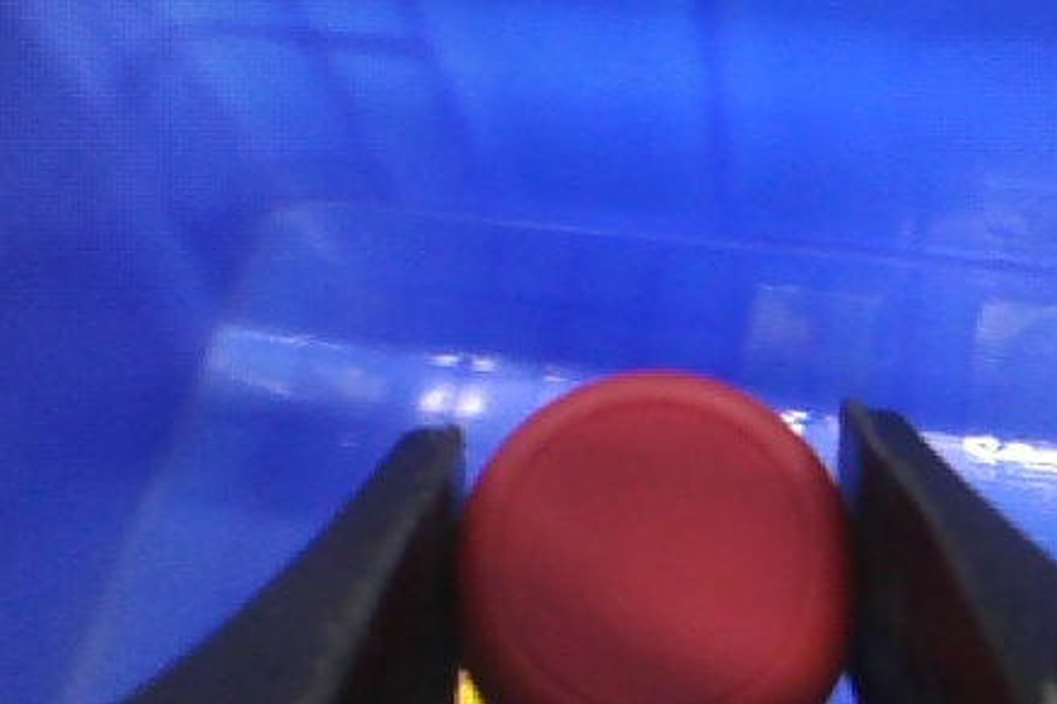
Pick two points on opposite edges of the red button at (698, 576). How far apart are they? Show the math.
Physical size ≈ 2.8 cm
Endpoints: (462, 576), (850, 576)
Size in pixels = 850 − 462 = 388 px
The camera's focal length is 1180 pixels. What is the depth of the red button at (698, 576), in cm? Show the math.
Depth = focal length × physical size / size in pixels = 1180 × 2.8 / 388 = 8.5 cm
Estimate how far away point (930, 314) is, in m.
0.285
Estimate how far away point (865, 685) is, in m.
0.081
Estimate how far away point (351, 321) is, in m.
0.303
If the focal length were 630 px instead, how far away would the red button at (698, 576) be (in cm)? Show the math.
Depth = focal length × physical size / size in pixels = 630 × 2.8 / 388 = 4.5 cm
